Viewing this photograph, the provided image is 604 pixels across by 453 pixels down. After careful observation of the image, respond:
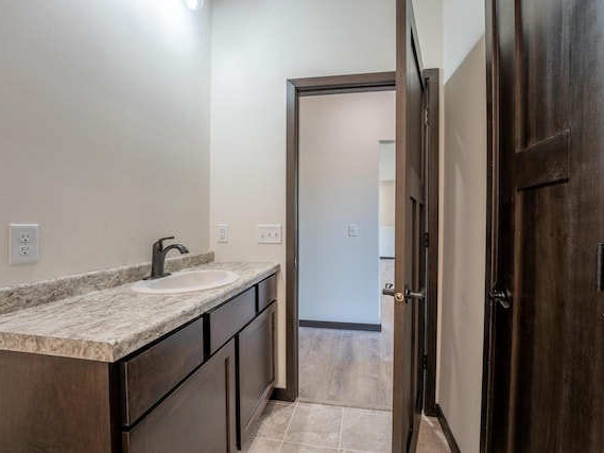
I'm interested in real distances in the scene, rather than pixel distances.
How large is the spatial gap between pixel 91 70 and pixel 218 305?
107cm

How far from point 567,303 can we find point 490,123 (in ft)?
2.30

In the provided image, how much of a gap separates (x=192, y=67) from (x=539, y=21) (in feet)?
5.78

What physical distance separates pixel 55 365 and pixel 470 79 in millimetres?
1796

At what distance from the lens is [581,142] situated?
60 cm

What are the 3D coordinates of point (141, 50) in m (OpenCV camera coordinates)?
(-0.78, -0.86, 1.48)

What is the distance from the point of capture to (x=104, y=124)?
4.22 feet

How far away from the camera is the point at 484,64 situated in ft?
3.81

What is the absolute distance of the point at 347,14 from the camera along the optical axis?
1836 mm

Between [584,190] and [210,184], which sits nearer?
[584,190]

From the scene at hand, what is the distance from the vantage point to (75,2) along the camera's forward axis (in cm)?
116

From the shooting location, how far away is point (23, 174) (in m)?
1.01

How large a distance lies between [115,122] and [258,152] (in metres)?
0.82

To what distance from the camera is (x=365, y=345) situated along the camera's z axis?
2.69 meters

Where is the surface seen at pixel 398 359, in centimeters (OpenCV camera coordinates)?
(31, 43, 93)

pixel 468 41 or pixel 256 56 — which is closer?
pixel 468 41

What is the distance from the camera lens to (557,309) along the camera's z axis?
2.26 ft

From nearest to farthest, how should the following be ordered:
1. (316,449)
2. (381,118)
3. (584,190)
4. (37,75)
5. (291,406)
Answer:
(584,190), (37,75), (316,449), (291,406), (381,118)

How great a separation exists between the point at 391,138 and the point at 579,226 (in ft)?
7.94

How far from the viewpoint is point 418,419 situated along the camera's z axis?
1531mm

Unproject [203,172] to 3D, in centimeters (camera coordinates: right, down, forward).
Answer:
(-65, -36, 197)

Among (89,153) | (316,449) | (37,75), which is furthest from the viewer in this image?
(316,449)

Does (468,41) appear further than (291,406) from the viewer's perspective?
No
